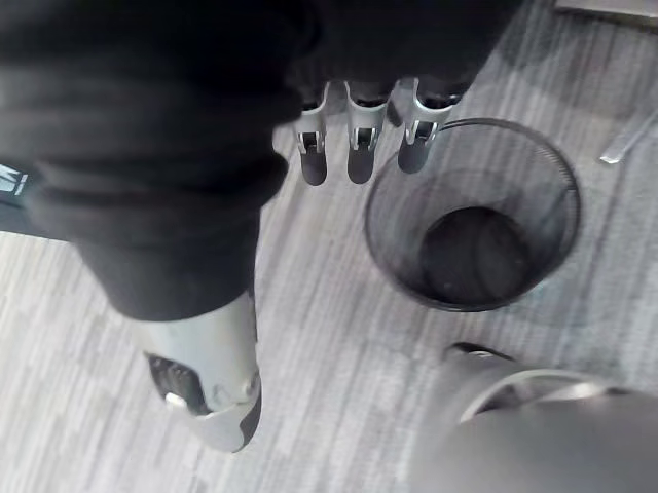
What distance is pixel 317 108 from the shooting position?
0.366ft

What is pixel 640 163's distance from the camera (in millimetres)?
490

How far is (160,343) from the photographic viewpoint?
0.207 feet

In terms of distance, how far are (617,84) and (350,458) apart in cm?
81.1

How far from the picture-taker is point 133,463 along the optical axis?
2.672ft

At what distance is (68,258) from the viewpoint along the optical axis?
117.5 cm

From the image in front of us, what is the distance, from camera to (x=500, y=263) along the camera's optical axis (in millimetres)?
534

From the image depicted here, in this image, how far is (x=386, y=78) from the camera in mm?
78

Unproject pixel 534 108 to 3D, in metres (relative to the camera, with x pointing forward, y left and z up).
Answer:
(0.575, -0.392, 0.273)

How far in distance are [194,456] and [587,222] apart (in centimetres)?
92.9

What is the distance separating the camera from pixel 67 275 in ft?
3.78

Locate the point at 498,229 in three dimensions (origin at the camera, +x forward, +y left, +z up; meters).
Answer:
(0.547, -0.310, 0.047)

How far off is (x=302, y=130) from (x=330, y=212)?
1.958 ft

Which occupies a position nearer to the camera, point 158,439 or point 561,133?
point 561,133

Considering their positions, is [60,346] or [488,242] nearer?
[488,242]

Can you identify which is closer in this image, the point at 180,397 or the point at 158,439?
the point at 180,397

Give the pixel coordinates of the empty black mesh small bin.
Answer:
(535, 248)

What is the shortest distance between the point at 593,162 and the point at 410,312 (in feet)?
1.29
